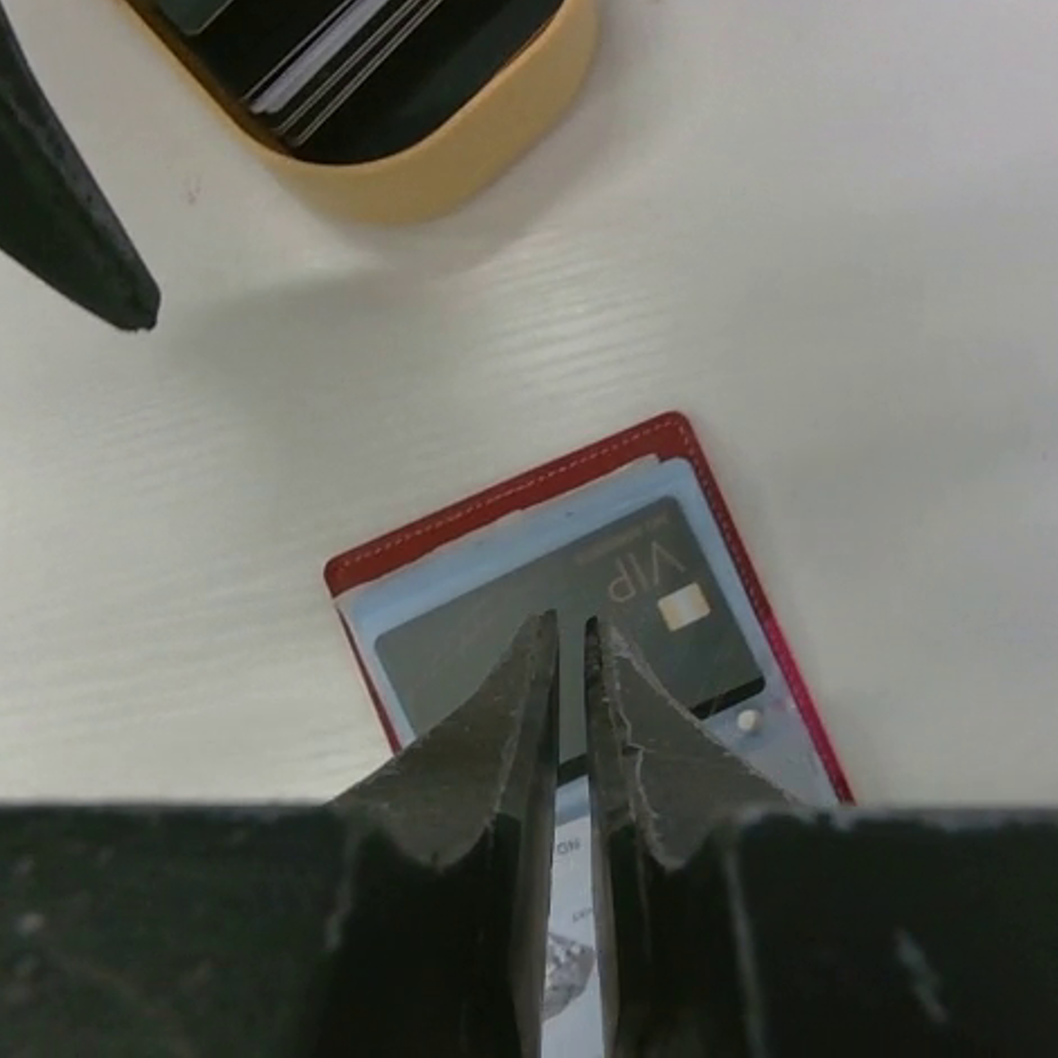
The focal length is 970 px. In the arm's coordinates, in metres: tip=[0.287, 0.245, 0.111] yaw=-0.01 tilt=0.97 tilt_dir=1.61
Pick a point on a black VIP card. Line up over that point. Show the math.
Black VIP card: pixel (634, 576)
Where the gripper would land: (598, 618)
Offset right in the picture ≈ 0.009 m
Offset up in the picture ≈ 0.011 m
Picture right, in the arm's axes = (cos(yaw), sin(yaw)) = (cos(-0.01), sin(-0.01)) = (1.000, -0.010)
Picture up, in the arm's axes = (-sin(yaw), cos(yaw)) = (0.010, 1.000)
Move = offset right × picture right + offset up × picture up = 0.009 × (1.000, -0.010) + 0.011 × (0.010, 1.000) = (0.009, 0.011) m
Target = tip + move = (0.287, 0.245) + (0.009, 0.011) = (0.296, 0.256) m
Distance to move = √(0.009² + 0.011²) = 0.014 m
Lined up to begin with (within 0.02 m)? 0.014 < 0.02, so yes
